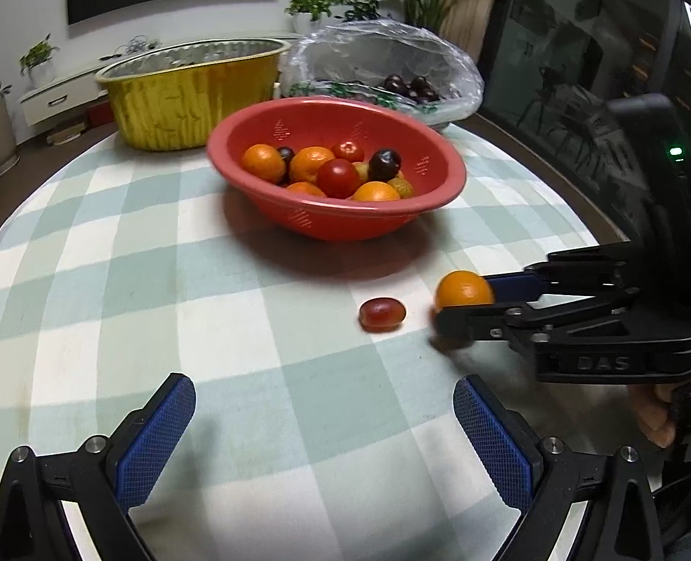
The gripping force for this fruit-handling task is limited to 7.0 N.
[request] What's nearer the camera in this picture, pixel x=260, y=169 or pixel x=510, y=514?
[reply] pixel x=510, y=514
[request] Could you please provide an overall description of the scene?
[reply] The photo shows a table covered with a checkered cloth, on which stand a bowl of assorted fruit, a metallic container and a clear plastic bag holding dark items. A gripper on the right is at a round fruit, and another small fruit lies nearby on the cloth. Two further gripper fingers appear at the lower edge of the view, and furniture and plants are visible in the background.
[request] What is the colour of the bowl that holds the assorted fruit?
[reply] The bowl is red.
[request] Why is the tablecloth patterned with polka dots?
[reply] The tablecloth does not have polka dots; it has a checkered pattern.
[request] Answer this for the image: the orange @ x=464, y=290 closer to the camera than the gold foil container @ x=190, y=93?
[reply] Yes.
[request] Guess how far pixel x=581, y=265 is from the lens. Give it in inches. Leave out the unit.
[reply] 5.9
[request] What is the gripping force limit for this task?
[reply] The gripping force limit is 7.0 N.
